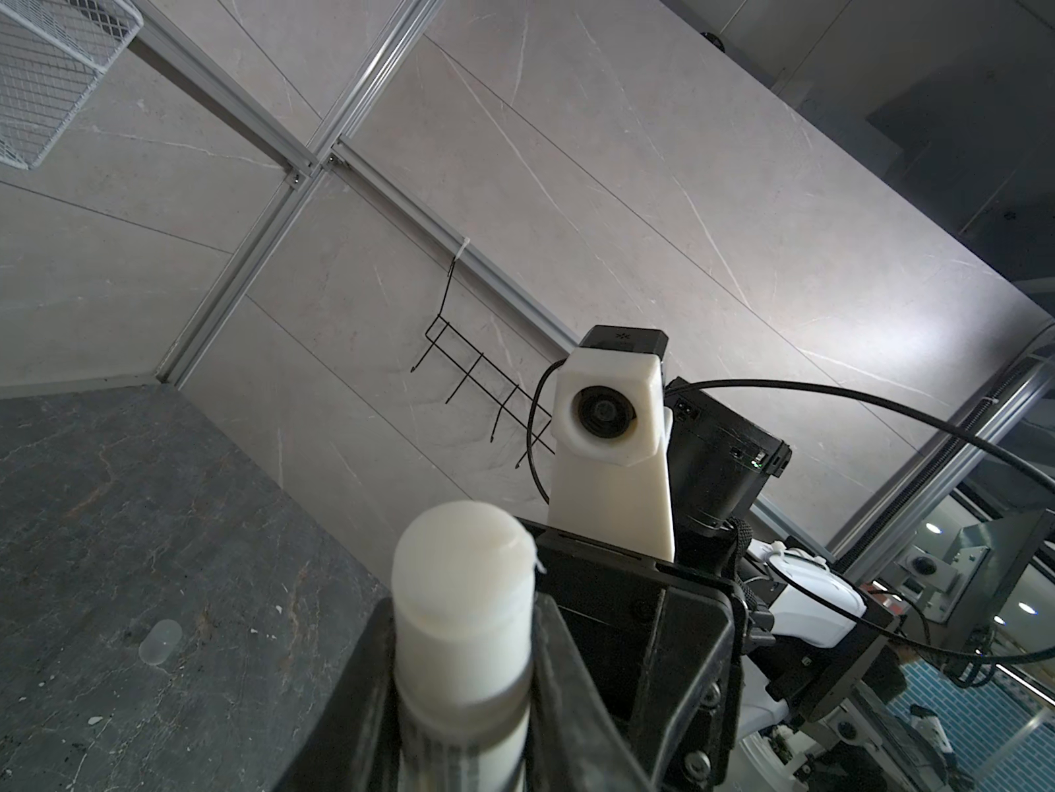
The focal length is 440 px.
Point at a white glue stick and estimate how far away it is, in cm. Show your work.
Position in the image: (464, 559)
Edges: (396, 645), (530, 649)
Size in the image = √((530 - 396)² + (649 - 645)²) = 134 px
Real size ≈ 2.1 cm
Distance = focal length × real size / size in the image = 440 × 2.1 / 134 = 6.9 cm
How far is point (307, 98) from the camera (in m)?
0.65
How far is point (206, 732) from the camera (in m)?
0.39
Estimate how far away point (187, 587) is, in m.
0.48
